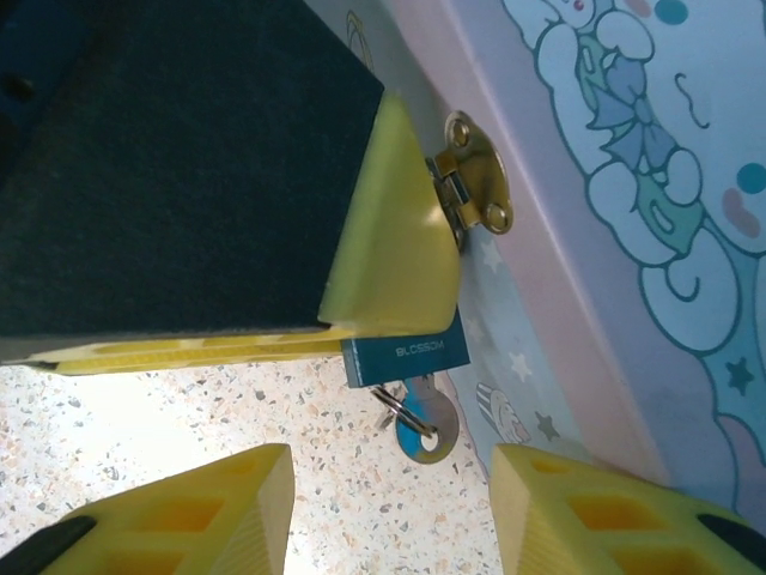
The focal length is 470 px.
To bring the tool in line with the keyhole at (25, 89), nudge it left.
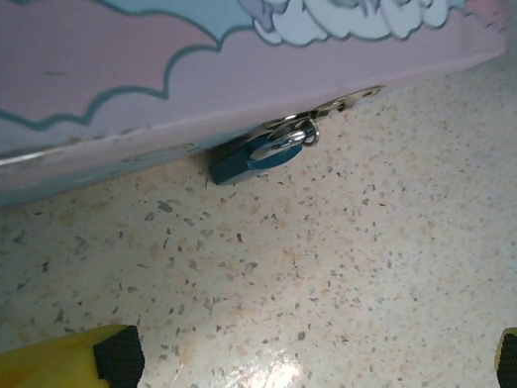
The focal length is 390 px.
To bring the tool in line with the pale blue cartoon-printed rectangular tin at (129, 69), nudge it left.
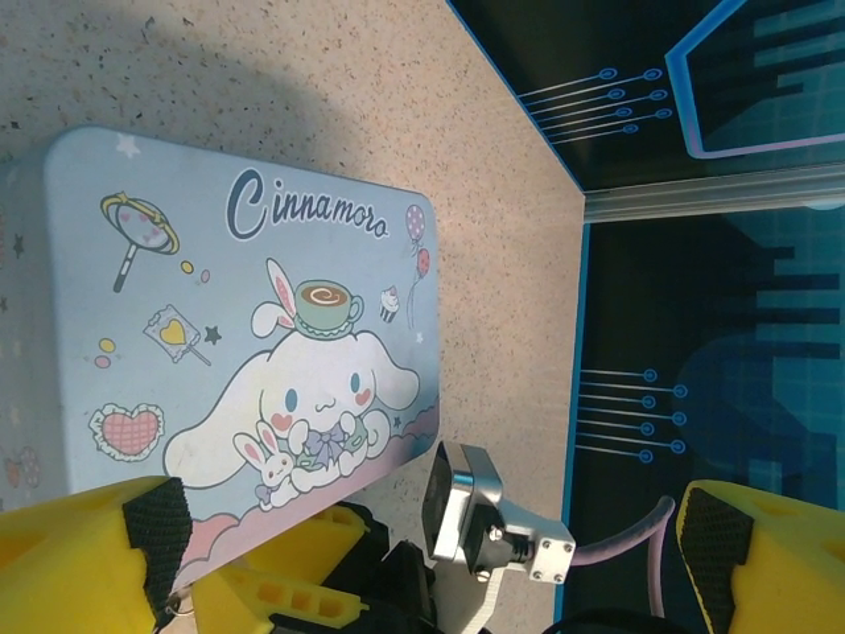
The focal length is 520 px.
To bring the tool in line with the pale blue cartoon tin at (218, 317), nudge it left.
